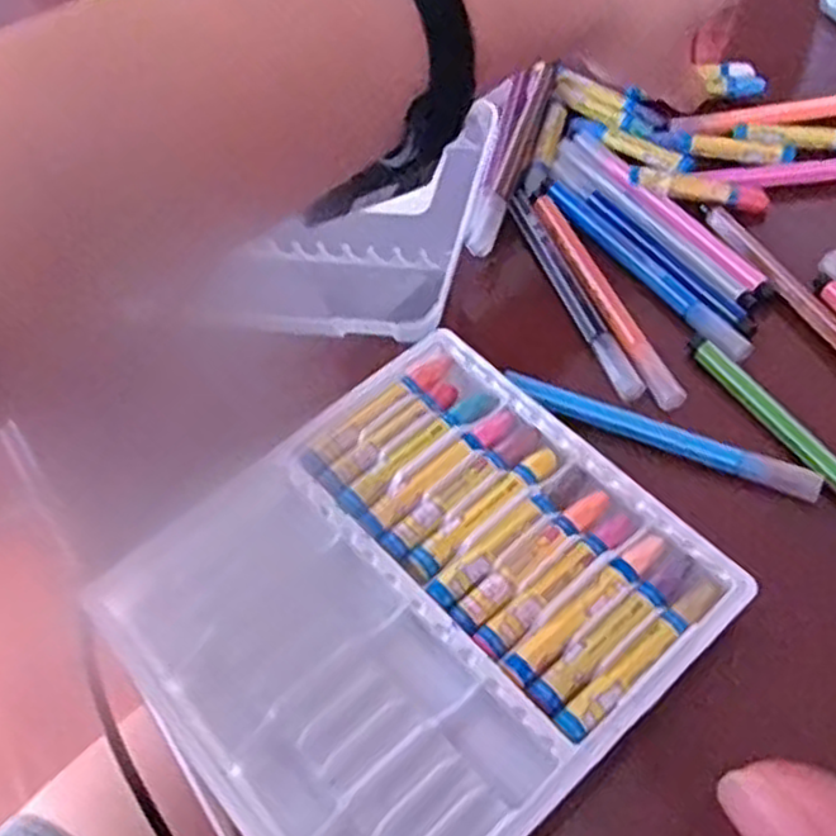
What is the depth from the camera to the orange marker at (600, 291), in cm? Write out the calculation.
Opposite edges: (538, 198), (678, 409)
Actual size parallel to the image plane ≈ 11.0 cm
Size in pixels = √((678 - 538)² + (409 - 198)²) = 253 px
Focal length ≈ 880 px
Distance = focal length × actual size / size in pixels = 880 × 11.0 / 253 = 38.3 cm
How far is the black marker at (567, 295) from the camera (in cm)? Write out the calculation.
Opposite edges: (512, 198), (637, 401)
Actual size parallel to the image plane ≈ 10.4 cm
Size in pixels = √((637 - 512)² + (401 - 198)²) = 238 px
Distance = focal length × actual size / size in pixels = 880 × 10.4 / 238 = 38.5 cm
